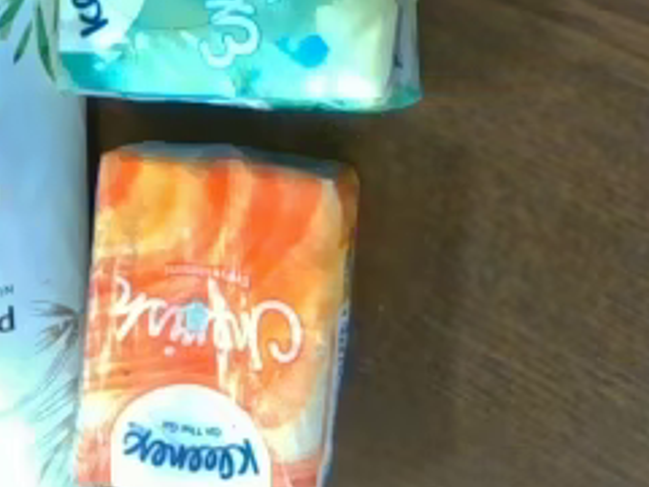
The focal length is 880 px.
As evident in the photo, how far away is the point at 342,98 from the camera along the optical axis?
6.47 inches

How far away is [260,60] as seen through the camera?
0.165 m

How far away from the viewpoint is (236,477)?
0.186 m

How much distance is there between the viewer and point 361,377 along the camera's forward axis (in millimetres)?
199

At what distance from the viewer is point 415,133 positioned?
0.189m

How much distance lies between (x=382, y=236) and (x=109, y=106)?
0.235ft

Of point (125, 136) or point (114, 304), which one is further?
point (125, 136)

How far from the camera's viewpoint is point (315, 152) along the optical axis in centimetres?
19.5

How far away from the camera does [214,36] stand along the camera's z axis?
0.167 m

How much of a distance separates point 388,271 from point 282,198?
1.33 inches

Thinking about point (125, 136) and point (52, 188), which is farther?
point (125, 136)

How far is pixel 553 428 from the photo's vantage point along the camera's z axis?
190mm

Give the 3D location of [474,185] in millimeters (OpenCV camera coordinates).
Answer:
(31, -13, 187)

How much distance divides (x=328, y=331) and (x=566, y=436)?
2.15 inches

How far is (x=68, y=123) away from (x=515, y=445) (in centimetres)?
11.7

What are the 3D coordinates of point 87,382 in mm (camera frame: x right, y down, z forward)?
(-51, 29, 187)

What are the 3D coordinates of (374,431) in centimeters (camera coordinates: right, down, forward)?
(1.0, 4.1, 20.0)

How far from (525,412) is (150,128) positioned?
4.09 inches

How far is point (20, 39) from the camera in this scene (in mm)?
172

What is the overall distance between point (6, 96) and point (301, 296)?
72 mm

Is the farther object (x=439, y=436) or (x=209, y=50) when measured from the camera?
(x=439, y=436)
